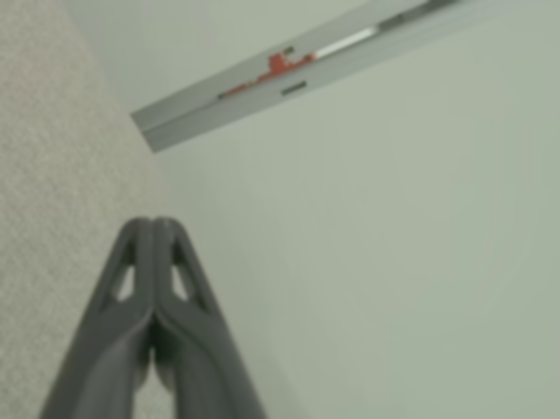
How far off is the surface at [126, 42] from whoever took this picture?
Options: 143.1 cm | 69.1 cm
69.1 cm
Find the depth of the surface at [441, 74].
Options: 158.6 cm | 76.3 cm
76.3 cm
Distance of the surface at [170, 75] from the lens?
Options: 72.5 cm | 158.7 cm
72.5 cm
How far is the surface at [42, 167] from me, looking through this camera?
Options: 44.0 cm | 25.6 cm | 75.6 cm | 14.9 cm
25.6 cm
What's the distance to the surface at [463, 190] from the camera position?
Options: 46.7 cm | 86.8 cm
86.8 cm
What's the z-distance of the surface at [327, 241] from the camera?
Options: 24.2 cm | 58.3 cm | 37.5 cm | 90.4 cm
90.4 cm
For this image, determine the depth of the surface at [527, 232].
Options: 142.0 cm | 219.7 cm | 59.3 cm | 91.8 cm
91.8 cm
